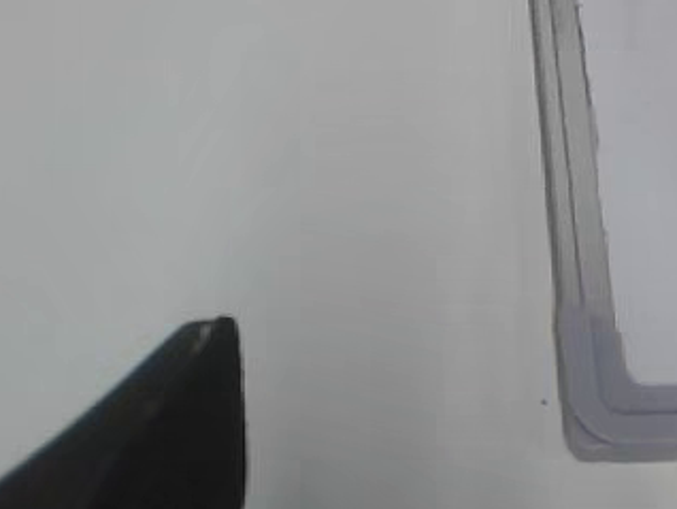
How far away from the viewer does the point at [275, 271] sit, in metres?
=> 0.389
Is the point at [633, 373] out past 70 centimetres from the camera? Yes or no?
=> No.
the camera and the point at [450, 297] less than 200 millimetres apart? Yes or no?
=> No.
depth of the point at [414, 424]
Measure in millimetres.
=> 352
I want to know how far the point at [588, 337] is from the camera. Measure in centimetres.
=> 35.3
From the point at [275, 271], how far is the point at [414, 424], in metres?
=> 0.078
